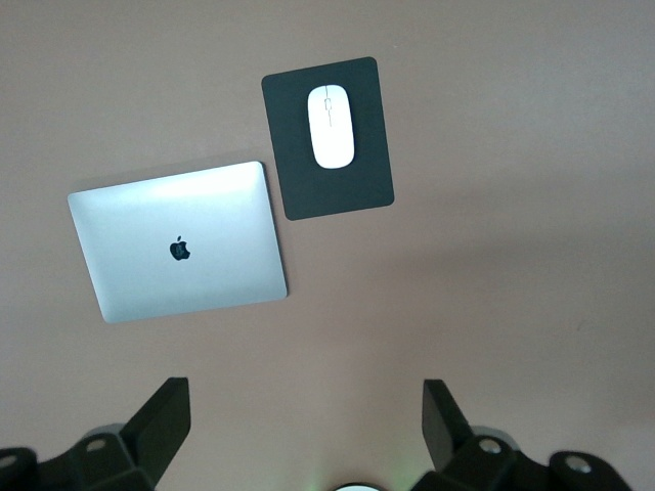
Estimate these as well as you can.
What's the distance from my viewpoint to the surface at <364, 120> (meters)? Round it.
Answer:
0.57
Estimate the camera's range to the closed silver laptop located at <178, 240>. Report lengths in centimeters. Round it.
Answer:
60
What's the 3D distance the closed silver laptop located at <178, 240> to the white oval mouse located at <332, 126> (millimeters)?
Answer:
288
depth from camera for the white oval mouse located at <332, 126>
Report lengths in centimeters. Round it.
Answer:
55
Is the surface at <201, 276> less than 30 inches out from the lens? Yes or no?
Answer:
yes
